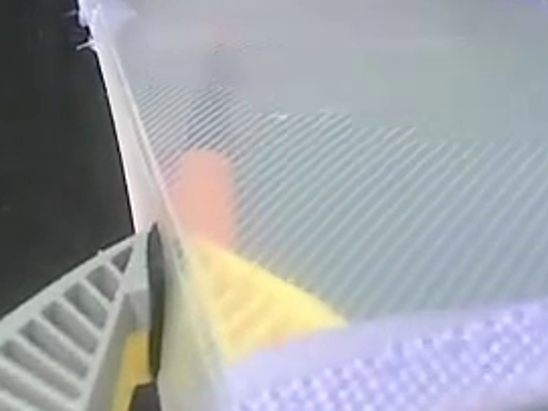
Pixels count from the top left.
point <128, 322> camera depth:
0.13 m
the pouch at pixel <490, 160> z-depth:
0.23 m
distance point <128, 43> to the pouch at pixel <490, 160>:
0.10 m
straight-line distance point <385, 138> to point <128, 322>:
0.12 m
